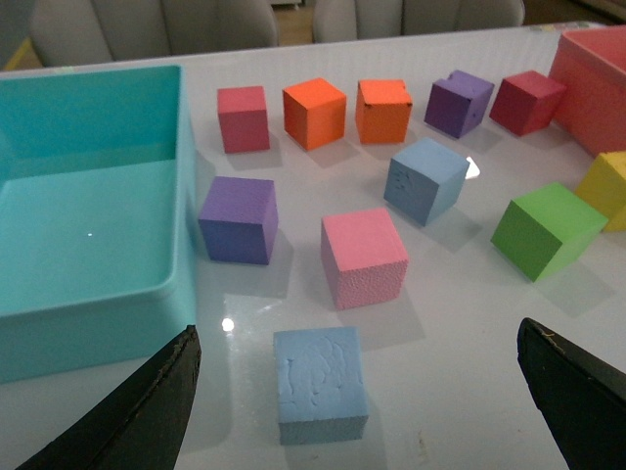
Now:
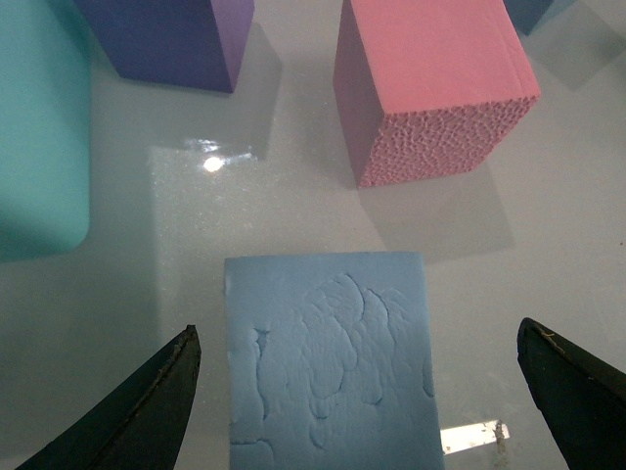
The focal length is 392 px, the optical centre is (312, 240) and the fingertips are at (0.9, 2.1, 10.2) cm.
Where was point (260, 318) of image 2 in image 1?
[289, 355]
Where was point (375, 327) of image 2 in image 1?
[338, 357]
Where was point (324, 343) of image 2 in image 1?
[316, 364]
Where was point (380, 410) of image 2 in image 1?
[341, 389]
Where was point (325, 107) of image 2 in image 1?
[317, 270]
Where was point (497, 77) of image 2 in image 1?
[388, 252]
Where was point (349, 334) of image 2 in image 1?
[327, 360]
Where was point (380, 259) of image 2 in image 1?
[339, 330]
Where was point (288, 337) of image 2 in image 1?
[301, 362]
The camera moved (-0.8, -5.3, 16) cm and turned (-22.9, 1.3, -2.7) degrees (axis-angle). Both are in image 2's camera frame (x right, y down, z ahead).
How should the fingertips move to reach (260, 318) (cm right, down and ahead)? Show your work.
Match in image 1: (289, 355)
Lens distortion: small
Without the rotation = (289, 355) rotated by (22.9, -1.3, 2.7) degrees = (279, 194)
Parallax in y = 194 − 318 = -124 px
Pixels from centre = 194 − 240 = -46 px
Depth = (focal length × move down − pixels from centre × move ahead) / parallax = (392 × (-5.3) − (-46) × 16) / (-124) = (-2077.6 − (-736)) / (-124) = -1341.6 / (-124) = 10.8 cm
Right of the camera = (x − centre x) × depth / focal length = (260 − 312) × 10.8 / 392 = -1.4 cm
Down from the camera = (y − centre y) × depth / focal length = (318 − 240) × 10.8 / 392 = 2.1 cm
From the fingertips = (right, down, depth) − fingertips = (-1.4, 2.1, 10.8) − (0.9, 2.1, 10.2) = (-2.3, 0.0, 0.6) cm
Would the fingertips close on that exact spot? maybe
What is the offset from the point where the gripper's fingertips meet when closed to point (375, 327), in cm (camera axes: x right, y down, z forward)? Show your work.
Match in image 1: (338, 357)
Lens distortion: small
Without the rotation = (338, 357) rotated by (22.9, -1.3, 2.7) degrees = (326, 198)
Parallax in y = 198 − 327 = -129 px
Pixels from centre = 198 − 240 = -42 px
Depth = (focal length × move down − pixels from centre × move ahead) / parallax = (392 × (-5.3) − (-42) × 16) / (-129) = (-2077.6 − (-672)) / (-129) = -1405.6 / (-129) = 10.9 cm
Right of the camera = (x − centre x) × depth / focal length = (375 − 312) × 10.9 / 392 = 1.8 cm
Down from the camera = (y − centre y) × depth / focal length = (327 − 240) × 10.9 / 392 = 2.4 cm
From the fingertips = (right, down, depth) − fingertips = (1.8, 2.4, 10.9) − (0.9, 2.1, 10.2) = (0.9, 0.3, 0.7) cm
Would the fingertips close on that exact spot? yes
